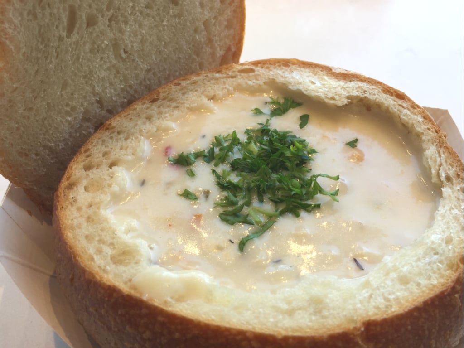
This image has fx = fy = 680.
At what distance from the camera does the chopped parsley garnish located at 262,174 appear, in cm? 22.0 cm
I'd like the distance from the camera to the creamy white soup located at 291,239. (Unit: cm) 20.4 cm
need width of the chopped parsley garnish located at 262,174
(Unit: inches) 2.0 in
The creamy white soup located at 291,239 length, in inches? 4.0 in
